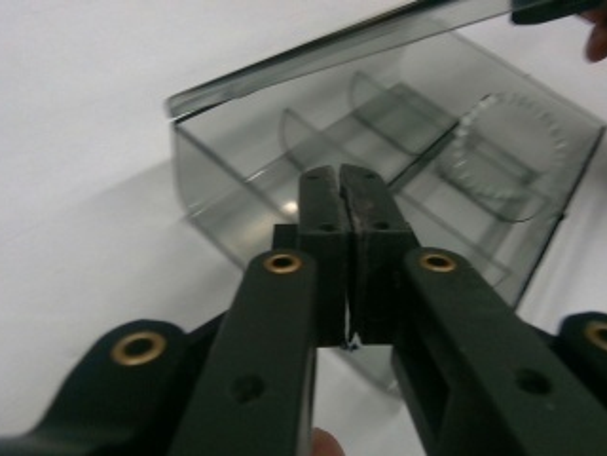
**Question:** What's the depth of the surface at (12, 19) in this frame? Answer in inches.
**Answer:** 8.7 inches.

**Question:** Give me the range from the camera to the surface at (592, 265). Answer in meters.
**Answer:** 0.216 meters.

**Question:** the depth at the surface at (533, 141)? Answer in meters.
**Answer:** 0.268 meters.

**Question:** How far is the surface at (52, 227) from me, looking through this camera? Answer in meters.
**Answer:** 0.155 meters.

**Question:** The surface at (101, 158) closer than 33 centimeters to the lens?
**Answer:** Yes.

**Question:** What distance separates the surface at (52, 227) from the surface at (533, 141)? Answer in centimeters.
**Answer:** 27.7 centimeters.

